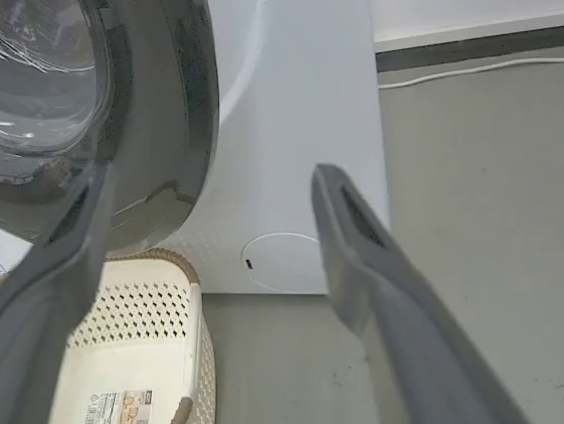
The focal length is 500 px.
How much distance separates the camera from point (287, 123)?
44.6 cm

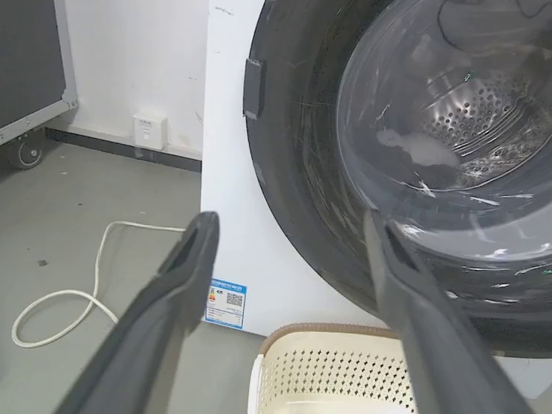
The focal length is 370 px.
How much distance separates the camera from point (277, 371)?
56.1 cm

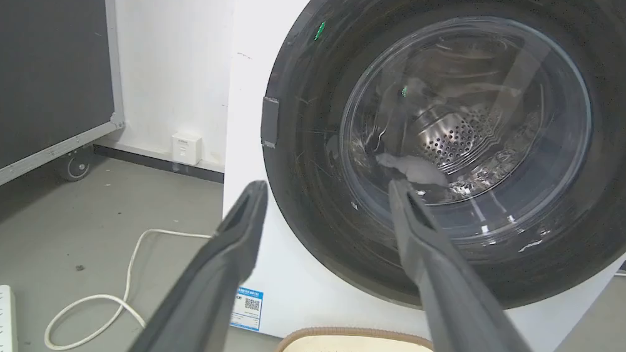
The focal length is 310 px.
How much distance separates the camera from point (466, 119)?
40.5 cm

